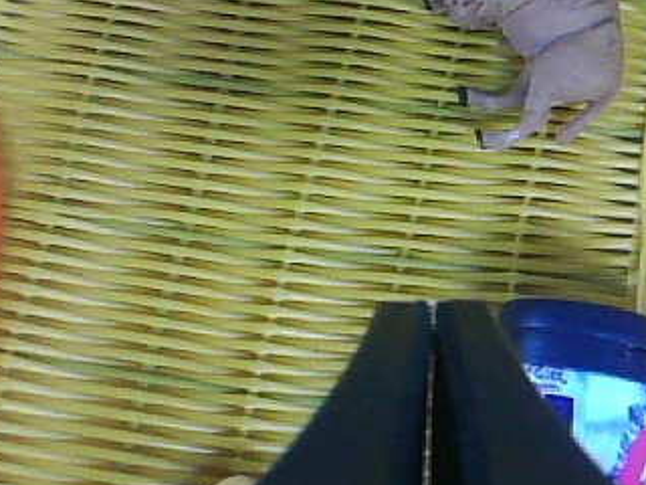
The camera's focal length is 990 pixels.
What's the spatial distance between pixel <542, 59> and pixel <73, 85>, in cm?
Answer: 14.7cm
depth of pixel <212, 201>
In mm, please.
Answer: 314mm
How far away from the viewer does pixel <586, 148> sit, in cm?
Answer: 30.7cm
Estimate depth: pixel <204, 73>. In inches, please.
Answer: 12.6in
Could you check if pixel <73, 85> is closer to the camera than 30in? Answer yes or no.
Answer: yes
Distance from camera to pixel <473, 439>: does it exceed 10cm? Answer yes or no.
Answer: no
